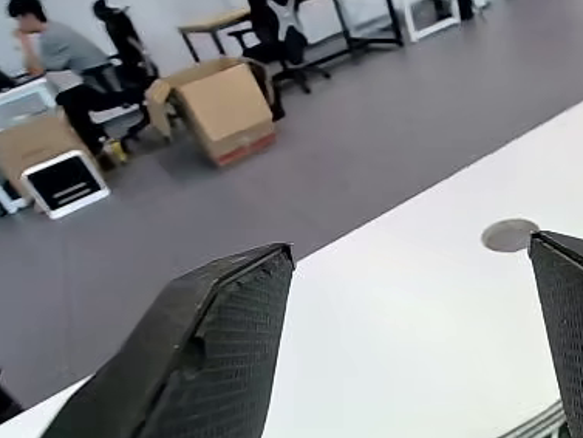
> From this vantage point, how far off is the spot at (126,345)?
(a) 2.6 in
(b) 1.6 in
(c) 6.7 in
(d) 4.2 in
a
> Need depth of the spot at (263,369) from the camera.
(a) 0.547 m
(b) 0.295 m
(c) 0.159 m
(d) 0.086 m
d
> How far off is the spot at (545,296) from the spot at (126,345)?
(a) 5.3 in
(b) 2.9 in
b
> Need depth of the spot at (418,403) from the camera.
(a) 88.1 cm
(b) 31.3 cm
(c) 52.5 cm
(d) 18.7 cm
b
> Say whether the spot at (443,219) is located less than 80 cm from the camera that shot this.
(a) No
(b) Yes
b
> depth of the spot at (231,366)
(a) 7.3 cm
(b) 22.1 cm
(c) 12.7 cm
a
